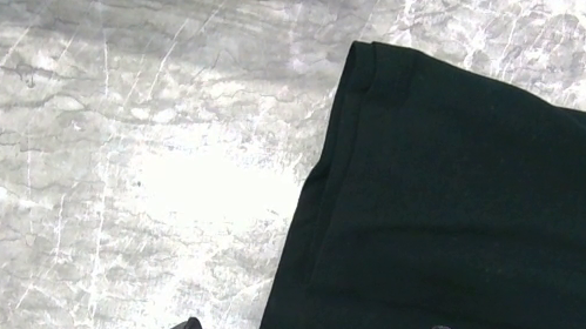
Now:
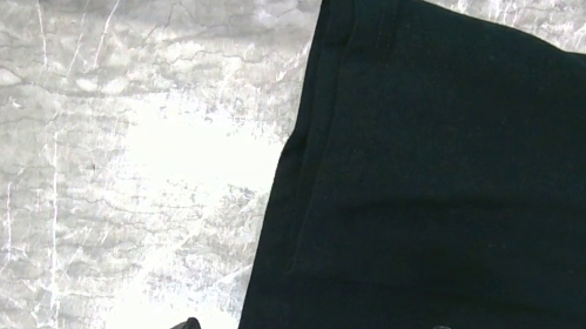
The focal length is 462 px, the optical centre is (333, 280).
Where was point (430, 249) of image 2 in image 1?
[433, 271]
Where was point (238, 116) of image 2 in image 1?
[270, 147]
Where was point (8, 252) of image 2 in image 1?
[56, 255]
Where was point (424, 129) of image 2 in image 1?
[432, 166]
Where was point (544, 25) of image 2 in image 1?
[537, 83]
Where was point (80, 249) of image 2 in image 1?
[120, 256]
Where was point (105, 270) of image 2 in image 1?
[140, 276]
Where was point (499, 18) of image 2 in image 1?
[499, 75]
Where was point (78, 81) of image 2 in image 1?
[132, 110]
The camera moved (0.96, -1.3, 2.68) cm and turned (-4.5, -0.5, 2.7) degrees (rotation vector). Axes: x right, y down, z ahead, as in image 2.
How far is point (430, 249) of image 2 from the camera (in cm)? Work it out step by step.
Same point in image 1: (433, 271)
Lens distortion: small
Corrected for the turn = (433, 271) rotated by (4.5, 0.5, -2.7) degrees = (436, 230)
Shift in y = 230 − 249 = -19 px
Pixels from centre = 230 − 280 = -50 px
Depth = (focal length × move down − pixels from centre × move ahead) ÷ shift = (462 × (-1.3) − (-50) × 2.68) ÷ (-19) = (-600.6 − (-134)) ÷ (-19) = -466.6 ÷ (-19) = 24.6 cm
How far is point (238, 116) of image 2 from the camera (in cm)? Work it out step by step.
Same point in image 1: (270, 147)
Lens distortion: small
Corrected for the turn = (270, 147) rotated by (4.5, 0.5, -2.7) degrees = (265, 110)
Shift in x = 265 − 238 = 27 px
Pixels from centre = 265 − 333 = -68 px
Depth = (focal length × move right − pixels from centre × move ahead) ÷ shift = (462 × 0.96 − (-68) × 2.68) ÷ 27 = (443.52 − (-182.24)) ÷ 27 = 625.76 ÷ 27 = 23.2 cm
